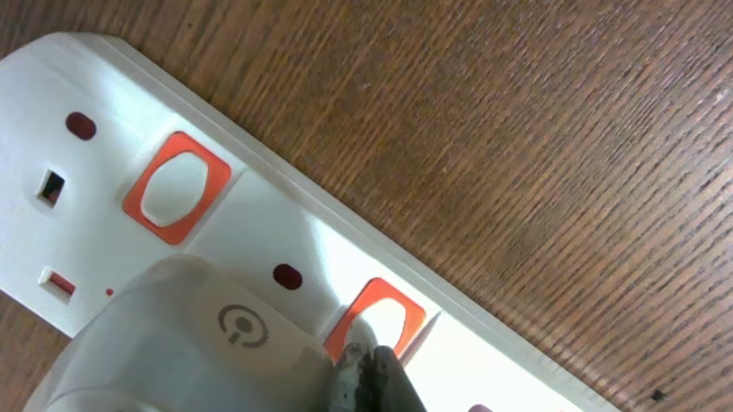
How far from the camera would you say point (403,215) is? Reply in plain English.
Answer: Point (403,215) sits 0.116 m from the camera.
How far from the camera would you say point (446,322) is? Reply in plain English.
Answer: Point (446,322) sits 0.100 m from the camera.
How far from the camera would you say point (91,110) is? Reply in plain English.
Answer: Point (91,110) sits 0.094 m from the camera.
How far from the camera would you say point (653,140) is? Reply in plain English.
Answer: Point (653,140) sits 0.101 m from the camera.
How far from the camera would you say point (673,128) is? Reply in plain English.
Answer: Point (673,128) sits 0.100 m from the camera.
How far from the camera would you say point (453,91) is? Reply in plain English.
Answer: Point (453,91) sits 0.106 m from the camera.
